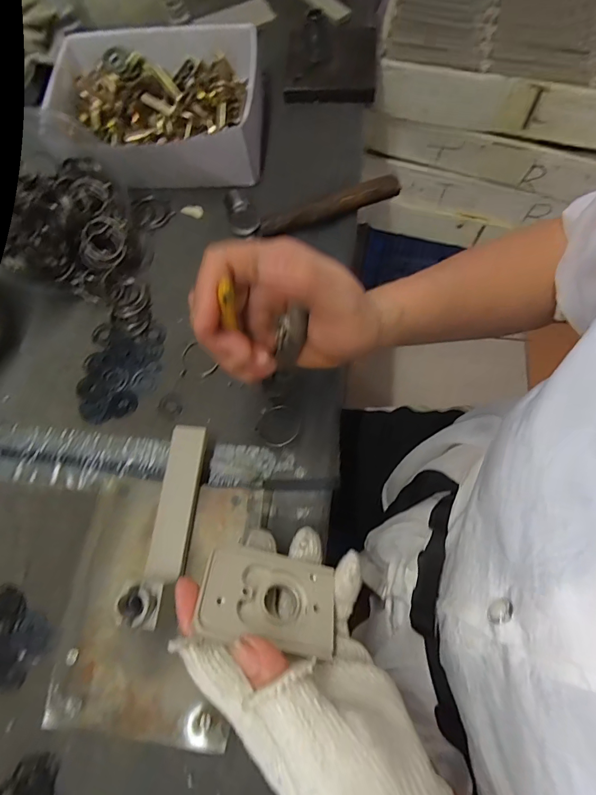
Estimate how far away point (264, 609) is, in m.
0.232
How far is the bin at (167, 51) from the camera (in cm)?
41.4
